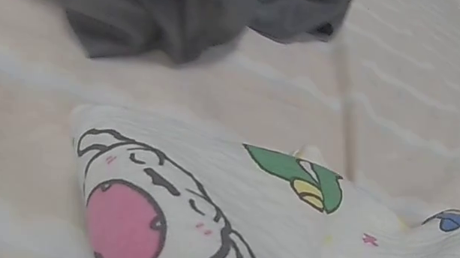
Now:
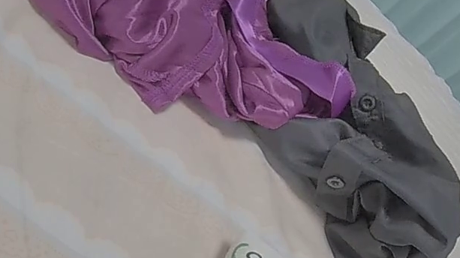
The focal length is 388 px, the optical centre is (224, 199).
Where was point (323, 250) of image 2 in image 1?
[48, 37]
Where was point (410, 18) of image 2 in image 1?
out of view
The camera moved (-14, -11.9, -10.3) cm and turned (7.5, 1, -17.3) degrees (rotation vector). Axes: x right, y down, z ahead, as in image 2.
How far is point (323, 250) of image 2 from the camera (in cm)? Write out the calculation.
In image 1: (48, 37)
Lens distortion: too large to triangulate
Estimated depth ~ 28.7 cm
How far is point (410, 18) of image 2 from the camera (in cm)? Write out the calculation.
In image 1: out of view, so can't triangulate
Estimated depth ~ 134.4 cm
